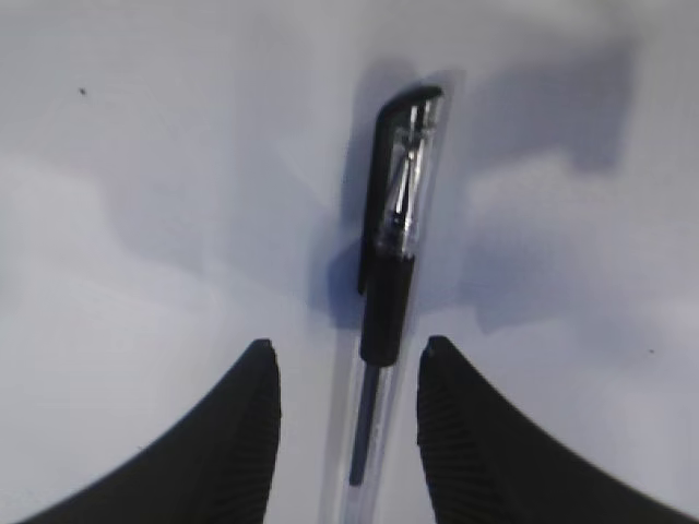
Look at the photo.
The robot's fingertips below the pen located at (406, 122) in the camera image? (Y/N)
Y
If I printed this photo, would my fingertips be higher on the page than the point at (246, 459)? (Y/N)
Y
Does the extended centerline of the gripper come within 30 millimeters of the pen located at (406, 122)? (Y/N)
N
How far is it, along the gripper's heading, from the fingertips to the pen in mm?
Roughly 11 millimeters
